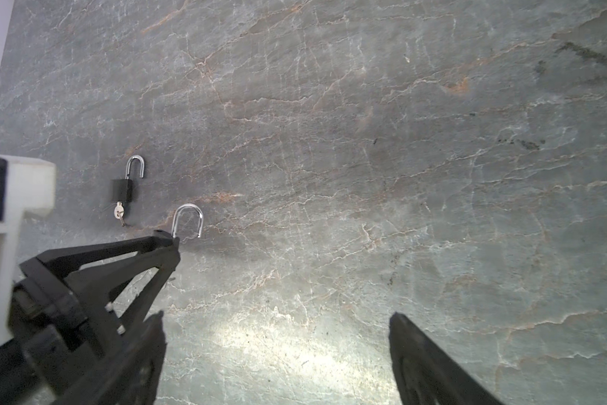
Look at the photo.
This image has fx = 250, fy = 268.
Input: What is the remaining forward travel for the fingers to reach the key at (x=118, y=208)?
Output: 0.223 meters
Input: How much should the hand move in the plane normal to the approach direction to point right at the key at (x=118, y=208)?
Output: 0.203 meters left, then 0.086 meters down
